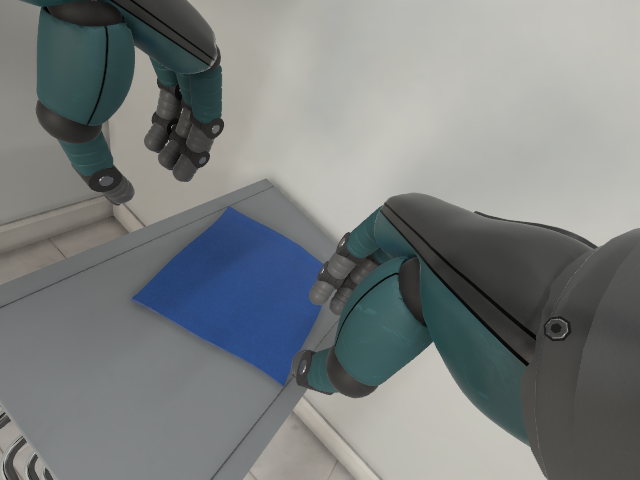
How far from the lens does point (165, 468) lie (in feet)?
0.780

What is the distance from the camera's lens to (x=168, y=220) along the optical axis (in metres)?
0.378

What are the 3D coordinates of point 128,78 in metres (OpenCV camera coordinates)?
(-0.080, -0.068, 0.120)

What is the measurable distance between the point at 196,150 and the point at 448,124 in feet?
0.923

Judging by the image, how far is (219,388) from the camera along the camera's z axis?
28.9cm

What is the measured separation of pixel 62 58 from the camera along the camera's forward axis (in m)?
0.105

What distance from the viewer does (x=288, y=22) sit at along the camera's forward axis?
386mm

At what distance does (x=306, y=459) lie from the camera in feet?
2.703

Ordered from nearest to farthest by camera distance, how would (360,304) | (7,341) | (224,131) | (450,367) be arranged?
(450,367)
(360,304)
(7,341)
(224,131)

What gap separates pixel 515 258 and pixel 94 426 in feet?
1.053

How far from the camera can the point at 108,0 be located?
10.1 centimetres

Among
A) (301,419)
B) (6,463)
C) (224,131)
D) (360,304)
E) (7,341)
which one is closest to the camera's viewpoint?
(360,304)

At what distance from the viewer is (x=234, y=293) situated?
35.3 cm

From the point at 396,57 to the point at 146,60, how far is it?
1.717ft

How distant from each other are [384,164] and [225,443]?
0.367 m

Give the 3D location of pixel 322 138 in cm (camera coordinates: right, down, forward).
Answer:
(0.4, -15.4, 43.3)

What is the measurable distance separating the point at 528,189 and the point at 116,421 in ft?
1.512

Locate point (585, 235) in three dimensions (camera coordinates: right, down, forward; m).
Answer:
(0.286, -0.005, 0.308)

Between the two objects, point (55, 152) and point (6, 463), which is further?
point (55, 152)

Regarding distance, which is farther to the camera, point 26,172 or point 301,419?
point 301,419

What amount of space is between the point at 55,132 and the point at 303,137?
35.9 centimetres

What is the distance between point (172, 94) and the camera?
19.8 cm

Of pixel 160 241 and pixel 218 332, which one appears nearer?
pixel 218 332
